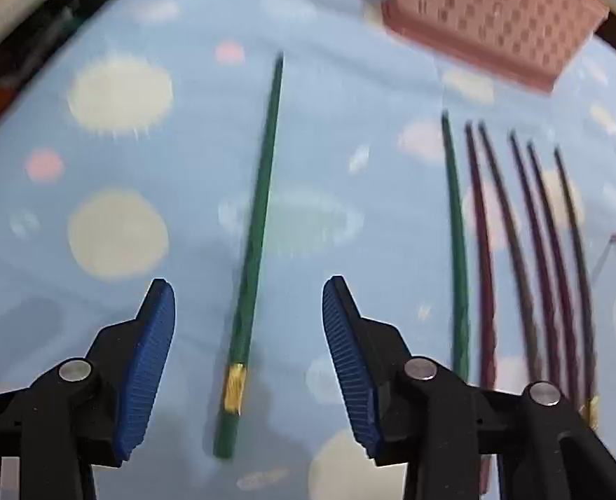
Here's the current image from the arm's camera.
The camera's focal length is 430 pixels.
Tell me how far into the scene the spot at (387,210) sits, measured from the camera. In cm, please. Answer in a sentence. -> The camera is 23.8 cm from the spot at (387,210).
Report the depth value at the spot at (406,71). In cm, please. Tell me briefly. -> Estimated at 29.9 cm.
Identify the one closer to the camera: the spot at (380,92) or the spot at (436,324). Answer in a sentence. -> The closer one is the spot at (436,324).
How far away from the viewer does the spot at (336,394) sit, in cm? Tell me briefly. -> 18.8 cm, roughly.
Let me know the depth of the spot at (145,45). In cm, please. Answer in a sentence. -> It's about 24.2 cm away.
